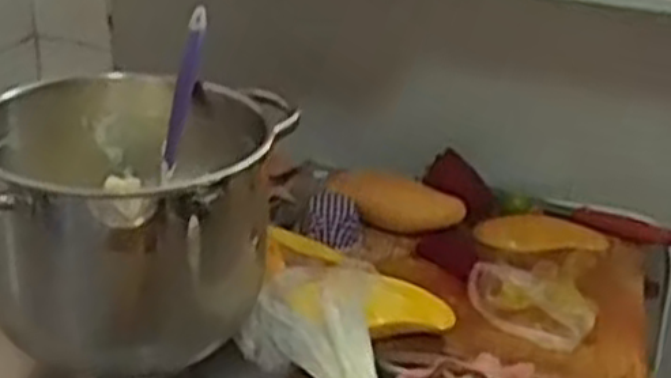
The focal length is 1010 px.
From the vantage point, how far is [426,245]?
3.327ft

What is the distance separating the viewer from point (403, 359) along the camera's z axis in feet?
2.795

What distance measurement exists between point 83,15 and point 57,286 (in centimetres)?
57.8

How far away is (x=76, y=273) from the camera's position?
2.421 feet

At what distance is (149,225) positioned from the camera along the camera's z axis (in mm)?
723

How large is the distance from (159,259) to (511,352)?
321 mm

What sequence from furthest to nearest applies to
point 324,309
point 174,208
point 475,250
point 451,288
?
point 475,250 > point 451,288 > point 324,309 > point 174,208

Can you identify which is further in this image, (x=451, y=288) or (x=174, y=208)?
(x=451, y=288)

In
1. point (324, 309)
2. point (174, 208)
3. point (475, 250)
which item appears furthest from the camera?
point (475, 250)

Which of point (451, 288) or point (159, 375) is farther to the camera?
point (451, 288)

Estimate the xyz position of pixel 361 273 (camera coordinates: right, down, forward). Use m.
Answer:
(0.022, 0.071, 0.841)

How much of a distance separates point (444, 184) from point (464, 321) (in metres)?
0.211

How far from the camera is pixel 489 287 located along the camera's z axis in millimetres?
904

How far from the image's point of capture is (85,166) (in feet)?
2.834

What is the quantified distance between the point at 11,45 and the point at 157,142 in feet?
1.748

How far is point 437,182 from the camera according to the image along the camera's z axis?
1062 mm

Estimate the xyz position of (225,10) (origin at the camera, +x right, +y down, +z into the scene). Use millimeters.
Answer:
(-128, -207, 1162)

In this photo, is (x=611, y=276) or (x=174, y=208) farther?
(x=611, y=276)

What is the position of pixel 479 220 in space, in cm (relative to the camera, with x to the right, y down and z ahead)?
(15.3, 3.4, 107.2)

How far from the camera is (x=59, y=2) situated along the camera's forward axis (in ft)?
4.028

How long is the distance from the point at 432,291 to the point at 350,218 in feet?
0.449

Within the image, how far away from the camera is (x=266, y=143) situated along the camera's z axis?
76.4cm

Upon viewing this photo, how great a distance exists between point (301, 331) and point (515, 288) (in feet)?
0.711
